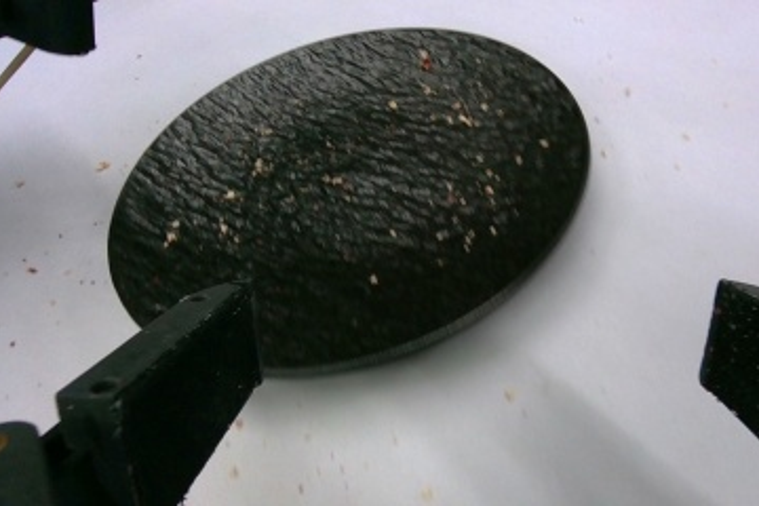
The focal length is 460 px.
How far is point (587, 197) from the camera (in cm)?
19.7
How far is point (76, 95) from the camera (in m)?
0.32
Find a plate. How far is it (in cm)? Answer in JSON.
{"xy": [353, 178], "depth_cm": 21.4}
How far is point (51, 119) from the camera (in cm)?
30.7
